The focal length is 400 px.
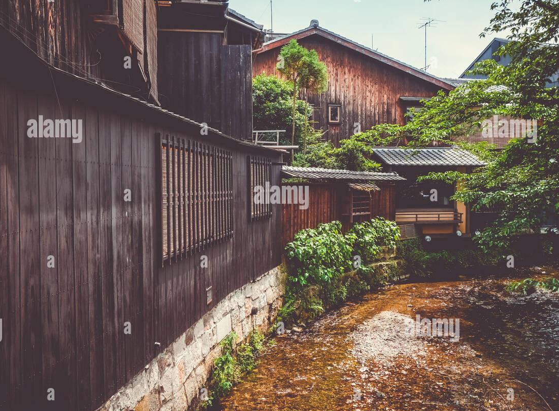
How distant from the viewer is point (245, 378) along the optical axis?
29.1 feet

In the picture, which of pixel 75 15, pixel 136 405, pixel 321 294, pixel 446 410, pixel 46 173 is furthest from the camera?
pixel 321 294

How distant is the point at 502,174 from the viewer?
38.4 ft

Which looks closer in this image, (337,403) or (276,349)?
(337,403)

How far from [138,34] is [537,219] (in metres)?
10.1

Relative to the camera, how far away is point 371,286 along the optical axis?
16.4 m

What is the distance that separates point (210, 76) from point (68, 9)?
7136 millimetres

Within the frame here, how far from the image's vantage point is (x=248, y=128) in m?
13.0

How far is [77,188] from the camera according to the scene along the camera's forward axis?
399cm

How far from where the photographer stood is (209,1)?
11872 mm

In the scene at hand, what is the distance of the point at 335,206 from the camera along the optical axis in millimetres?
15881

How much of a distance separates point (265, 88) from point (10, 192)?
18692mm

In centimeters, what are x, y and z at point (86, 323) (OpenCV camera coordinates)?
(-201, 123, 410)

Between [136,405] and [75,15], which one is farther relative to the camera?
[75,15]

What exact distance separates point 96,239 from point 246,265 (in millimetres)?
5945

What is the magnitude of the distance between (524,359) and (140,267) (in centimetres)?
1018

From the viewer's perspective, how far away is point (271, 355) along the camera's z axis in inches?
403

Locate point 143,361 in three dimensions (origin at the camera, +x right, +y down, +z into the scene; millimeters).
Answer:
(-1825, 2102, 5273)

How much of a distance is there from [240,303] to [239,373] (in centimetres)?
165

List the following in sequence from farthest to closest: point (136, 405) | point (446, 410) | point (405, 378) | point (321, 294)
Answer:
point (321, 294), point (405, 378), point (446, 410), point (136, 405)

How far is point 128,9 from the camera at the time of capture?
7.18 meters

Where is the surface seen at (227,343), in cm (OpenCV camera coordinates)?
(-116, 311, 881)
